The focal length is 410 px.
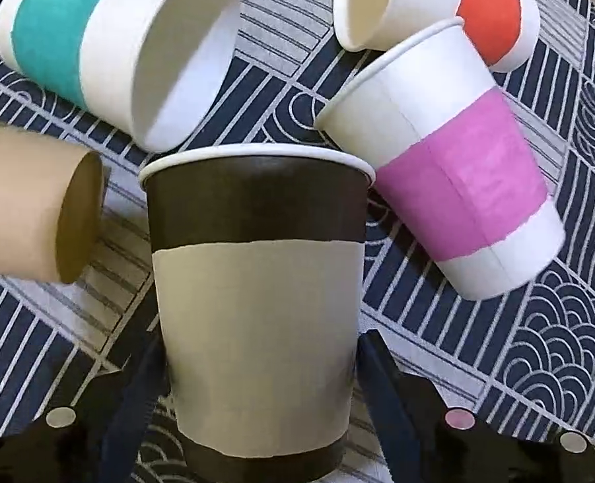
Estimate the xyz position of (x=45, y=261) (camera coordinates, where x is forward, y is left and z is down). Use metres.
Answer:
(0.114, 0.082, 0.007)

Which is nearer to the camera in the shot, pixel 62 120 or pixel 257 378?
pixel 257 378

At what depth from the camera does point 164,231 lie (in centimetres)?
9.8

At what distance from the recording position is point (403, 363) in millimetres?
161

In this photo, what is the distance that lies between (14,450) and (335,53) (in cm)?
20.1

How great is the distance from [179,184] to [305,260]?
1.38 inches

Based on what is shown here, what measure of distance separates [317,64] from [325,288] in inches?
4.98

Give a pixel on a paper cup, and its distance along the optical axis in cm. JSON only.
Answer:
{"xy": [254, 297], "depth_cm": 9.4}

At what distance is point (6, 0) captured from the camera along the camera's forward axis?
117 mm

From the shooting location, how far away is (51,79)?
0.126m

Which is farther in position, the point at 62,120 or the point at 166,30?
the point at 62,120

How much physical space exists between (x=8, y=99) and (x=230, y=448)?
0.618ft

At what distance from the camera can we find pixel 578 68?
0.715 feet

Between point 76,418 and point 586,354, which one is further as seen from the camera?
point 586,354

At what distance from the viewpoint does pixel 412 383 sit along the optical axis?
0.093 metres

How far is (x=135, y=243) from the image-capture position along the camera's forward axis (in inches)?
6.12

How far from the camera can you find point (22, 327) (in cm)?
14.1

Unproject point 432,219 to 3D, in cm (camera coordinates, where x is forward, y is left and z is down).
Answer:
(12.8, -4.4, -0.7)
